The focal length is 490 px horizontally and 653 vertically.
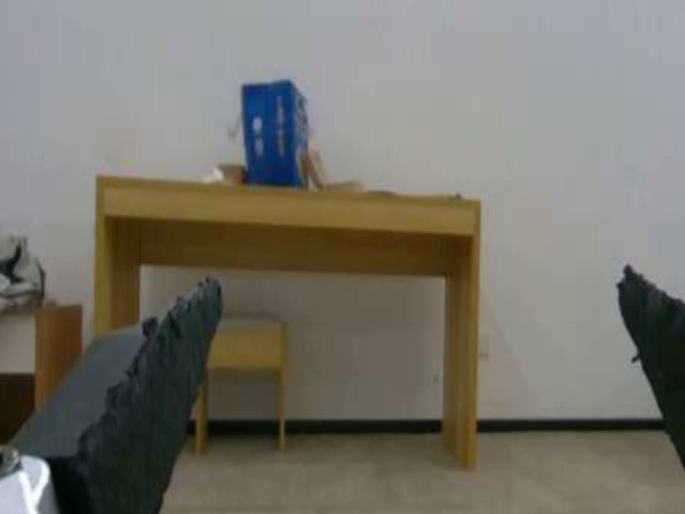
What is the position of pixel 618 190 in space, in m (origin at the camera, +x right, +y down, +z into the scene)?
(1.383, -0.249, 2.366)

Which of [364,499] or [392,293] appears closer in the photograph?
[364,499]

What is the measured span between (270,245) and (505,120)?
120.7cm

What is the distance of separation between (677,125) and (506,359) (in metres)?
1.265

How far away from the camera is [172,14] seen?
230.5cm

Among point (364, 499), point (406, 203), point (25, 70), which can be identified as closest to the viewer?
point (364, 499)

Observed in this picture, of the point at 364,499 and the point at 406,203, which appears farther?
the point at 406,203

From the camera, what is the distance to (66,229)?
224.0 centimetres

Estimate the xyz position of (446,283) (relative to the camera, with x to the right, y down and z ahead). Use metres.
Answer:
(0.472, 0.091, 2.175)

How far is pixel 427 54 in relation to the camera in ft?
7.717

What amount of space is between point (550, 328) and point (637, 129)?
876 millimetres

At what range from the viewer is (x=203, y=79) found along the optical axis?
2.300 m

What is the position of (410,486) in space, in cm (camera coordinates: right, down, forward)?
(24.2, 60.8, 168.4)

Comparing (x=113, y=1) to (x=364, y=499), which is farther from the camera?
(x=113, y=1)

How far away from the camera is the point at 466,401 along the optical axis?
1872 mm

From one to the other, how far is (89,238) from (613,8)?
102.44 inches

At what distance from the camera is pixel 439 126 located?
2342 millimetres

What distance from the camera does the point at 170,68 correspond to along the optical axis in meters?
2.295

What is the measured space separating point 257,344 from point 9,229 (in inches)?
45.27

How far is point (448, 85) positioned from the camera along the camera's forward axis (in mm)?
2351

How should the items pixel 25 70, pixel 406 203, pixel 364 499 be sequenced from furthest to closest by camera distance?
1. pixel 25 70
2. pixel 406 203
3. pixel 364 499

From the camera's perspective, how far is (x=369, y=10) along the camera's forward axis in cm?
234.8

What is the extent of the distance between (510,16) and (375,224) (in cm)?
115.2
